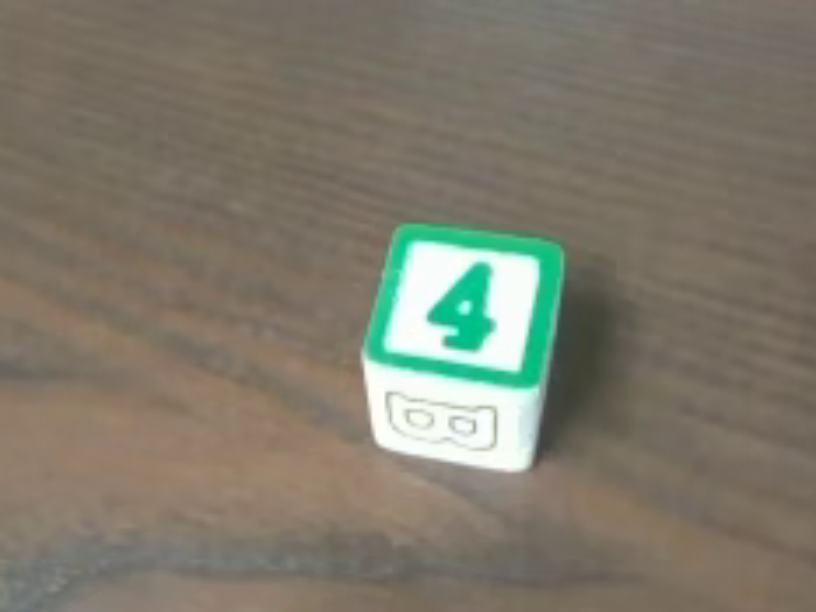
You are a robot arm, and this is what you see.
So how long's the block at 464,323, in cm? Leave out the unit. 4.1
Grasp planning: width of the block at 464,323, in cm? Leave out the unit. 2.9
